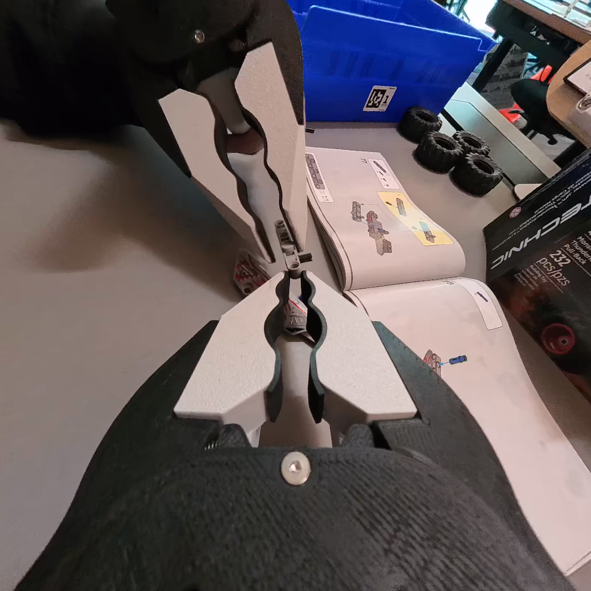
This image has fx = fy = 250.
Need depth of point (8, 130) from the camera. 21.3 cm
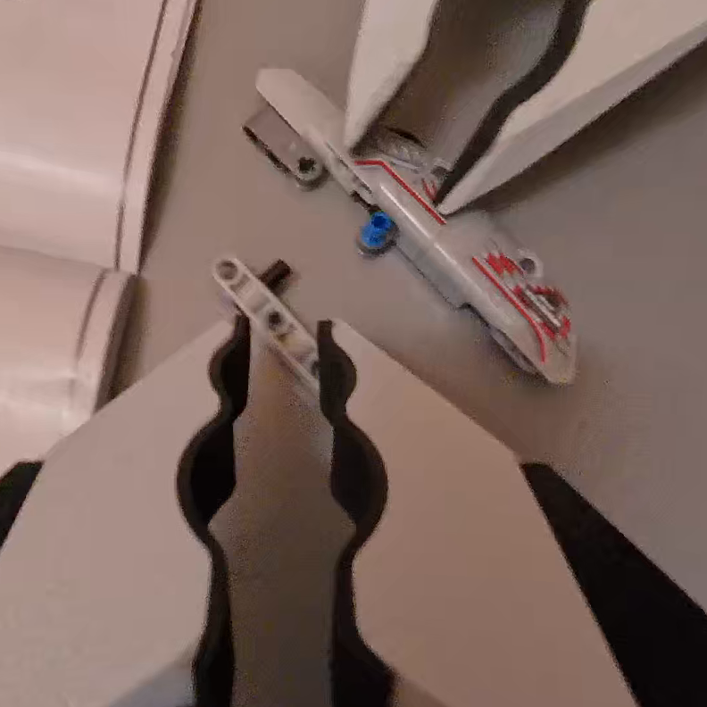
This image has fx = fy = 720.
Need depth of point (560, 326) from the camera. 18.2 cm
